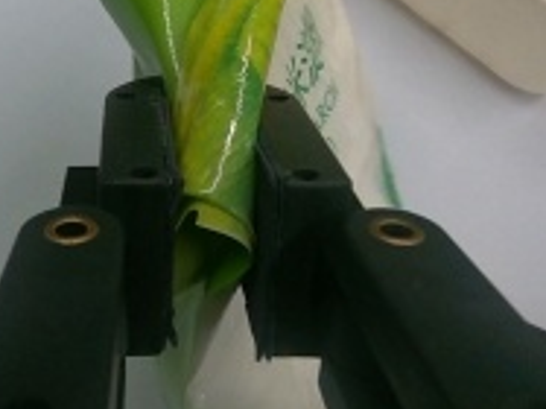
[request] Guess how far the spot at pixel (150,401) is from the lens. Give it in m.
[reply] 0.20 metres.
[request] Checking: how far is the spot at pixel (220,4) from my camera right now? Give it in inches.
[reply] 4 inches.
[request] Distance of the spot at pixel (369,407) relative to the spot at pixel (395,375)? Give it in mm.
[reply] 11 millimetres.
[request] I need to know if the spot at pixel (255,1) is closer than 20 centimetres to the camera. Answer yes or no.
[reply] Yes.
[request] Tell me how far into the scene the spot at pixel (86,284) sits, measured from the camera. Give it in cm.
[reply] 7 centimetres.
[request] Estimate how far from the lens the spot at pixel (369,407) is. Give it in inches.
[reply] 3 inches.
